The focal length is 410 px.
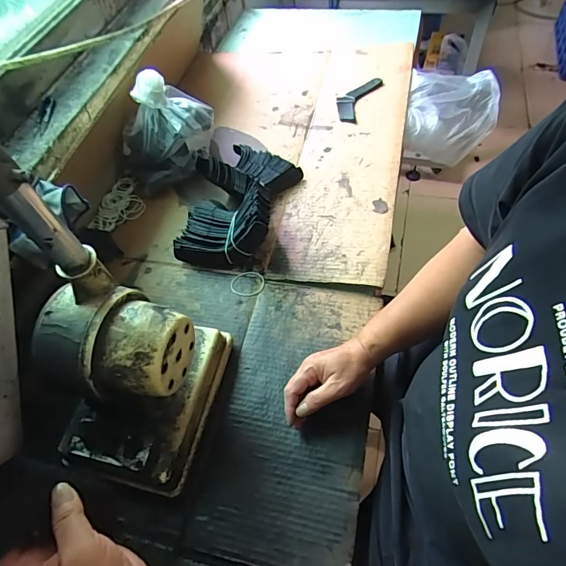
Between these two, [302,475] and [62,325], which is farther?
[302,475]

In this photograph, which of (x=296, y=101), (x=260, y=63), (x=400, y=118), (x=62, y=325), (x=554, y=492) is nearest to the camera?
(x=554, y=492)

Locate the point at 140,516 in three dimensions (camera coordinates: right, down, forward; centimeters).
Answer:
(-17.2, 28.1, 49.4)

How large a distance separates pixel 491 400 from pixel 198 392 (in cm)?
35.5

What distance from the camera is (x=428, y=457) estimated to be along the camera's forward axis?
0.412 m

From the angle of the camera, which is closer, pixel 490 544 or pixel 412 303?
pixel 490 544

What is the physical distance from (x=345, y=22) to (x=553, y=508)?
1.216 m

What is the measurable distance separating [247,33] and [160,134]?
0.583m

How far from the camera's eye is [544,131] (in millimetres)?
304

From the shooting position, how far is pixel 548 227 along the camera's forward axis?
277 millimetres

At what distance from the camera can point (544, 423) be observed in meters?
0.253

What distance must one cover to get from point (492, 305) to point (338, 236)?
15.59 inches

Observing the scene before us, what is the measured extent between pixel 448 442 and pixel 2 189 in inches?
15.28

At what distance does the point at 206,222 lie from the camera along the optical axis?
2.316 ft

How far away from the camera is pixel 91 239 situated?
2.382 feet

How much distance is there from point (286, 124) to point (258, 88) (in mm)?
162

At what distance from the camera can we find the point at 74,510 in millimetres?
308

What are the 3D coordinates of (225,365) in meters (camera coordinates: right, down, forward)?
(-0.083, 0.119, 0.588)

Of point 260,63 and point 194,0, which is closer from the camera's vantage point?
point 194,0

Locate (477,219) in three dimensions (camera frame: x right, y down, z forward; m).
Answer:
(0.205, -0.068, 0.435)

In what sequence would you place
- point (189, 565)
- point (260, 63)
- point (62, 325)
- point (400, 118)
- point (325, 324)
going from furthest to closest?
point (260, 63) → point (400, 118) → point (325, 324) → point (189, 565) → point (62, 325)

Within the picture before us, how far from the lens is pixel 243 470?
0.522 meters

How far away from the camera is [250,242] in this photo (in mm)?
640
